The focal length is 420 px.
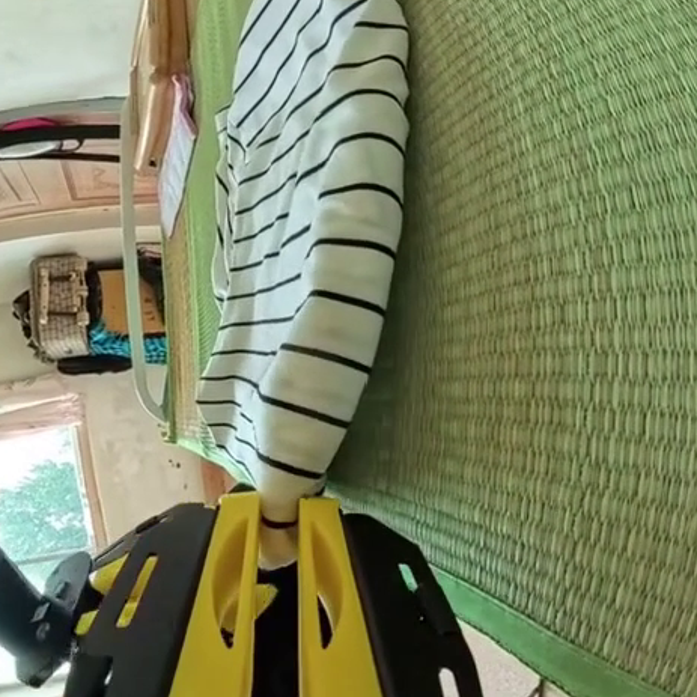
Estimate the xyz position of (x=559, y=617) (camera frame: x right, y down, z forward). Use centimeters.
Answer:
(7.8, 8.4, 11.7)

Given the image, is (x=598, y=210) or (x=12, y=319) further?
(x=12, y=319)

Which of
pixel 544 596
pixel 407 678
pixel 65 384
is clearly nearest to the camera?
pixel 407 678

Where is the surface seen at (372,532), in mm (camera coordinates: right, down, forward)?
(7, 45, 99)

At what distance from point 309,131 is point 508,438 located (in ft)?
0.73

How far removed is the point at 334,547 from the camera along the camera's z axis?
9.2 centimetres

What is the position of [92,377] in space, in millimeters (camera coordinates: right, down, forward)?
(-1884, 101, 2827)

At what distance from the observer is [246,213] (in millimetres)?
384

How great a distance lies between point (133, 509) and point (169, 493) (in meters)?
0.33

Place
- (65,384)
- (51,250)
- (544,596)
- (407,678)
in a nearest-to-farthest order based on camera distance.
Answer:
(407,678) < (544,596) < (51,250) < (65,384)

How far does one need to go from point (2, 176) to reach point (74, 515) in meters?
2.67

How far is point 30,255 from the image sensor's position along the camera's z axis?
80.97 inches

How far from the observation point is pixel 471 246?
0.597 feet

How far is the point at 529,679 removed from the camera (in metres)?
0.69

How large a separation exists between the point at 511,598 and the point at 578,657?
3.6 centimetres

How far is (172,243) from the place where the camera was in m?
0.93

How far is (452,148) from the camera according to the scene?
0.19 m

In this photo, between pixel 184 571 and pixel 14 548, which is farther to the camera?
pixel 14 548

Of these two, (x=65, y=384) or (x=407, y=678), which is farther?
(x=65, y=384)

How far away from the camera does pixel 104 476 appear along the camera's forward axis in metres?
2.82

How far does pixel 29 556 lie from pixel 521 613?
13.025 ft

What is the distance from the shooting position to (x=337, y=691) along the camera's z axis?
5.4cm

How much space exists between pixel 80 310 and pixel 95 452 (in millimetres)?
1267
